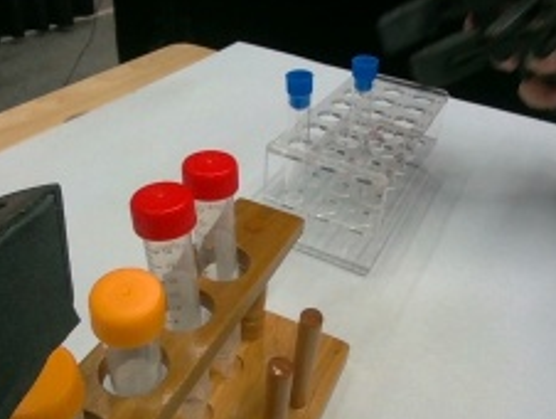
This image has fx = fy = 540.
Would a student be correct in claiming the camera is closer to the orange-capped tube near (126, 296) than to the blue cap near (301, 77)?
Yes

If a tool sweeps the orange-capped tube rightward in the camera image, does the orange-capped tube get closer to the blue cap near (301, 77)?
Yes

Scanning this photo from top to bottom, which do you reach first, the orange-capped tube or the blue cap near (301, 77)?
The blue cap

Of the blue cap near (301, 77) or the orange-capped tube, which one would someone be wrong to call the one on the right in this photo?
The orange-capped tube

Someone ordered these by distance from the lens, farthest first: the orange-capped tube, then the blue cap near (301, 77). Is that wrong or correct?
Wrong

Suppose the image is a map with north at the bottom. Is the orange-capped tube north of the blue cap near (301, 77)?
Yes

